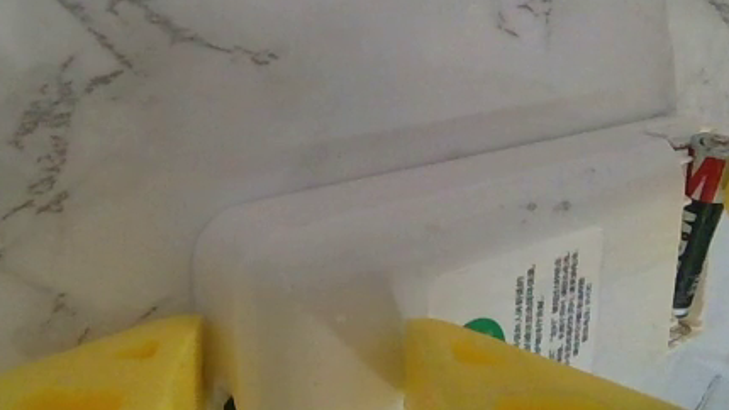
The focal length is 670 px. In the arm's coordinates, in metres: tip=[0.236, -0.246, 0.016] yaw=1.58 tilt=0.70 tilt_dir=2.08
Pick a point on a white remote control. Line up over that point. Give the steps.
White remote control: at (472, 253)
Spot straight below the gripper: (306, 352)
Offset right in the image ≈ 0.021 m
Offset up in the image ≈ 0.014 m
Image right, in the arm's axes = (cos(yaw), sin(yaw)) = (cos(1.58), sin(1.58)) = (-0.009, 1.000)
Image up, in the arm's axes = (-sin(yaw), cos(yaw)) = (-1.000, -0.009)
Move = offset right × image right + offset up × image up = 0.021 × (-0.009, 1.000) + 0.014 × (-1.000, -0.009) = (-0.014, 0.021) m
New position = tip + move = (0.236, -0.246) + (-0.014, 0.021) = (0.222, -0.225) m
Length of the move = √((-0.014)² + 0.021²) = 0.025 m
Lined up before the move (within 0.02 m)? 0.025 ≥ 0.02, so no
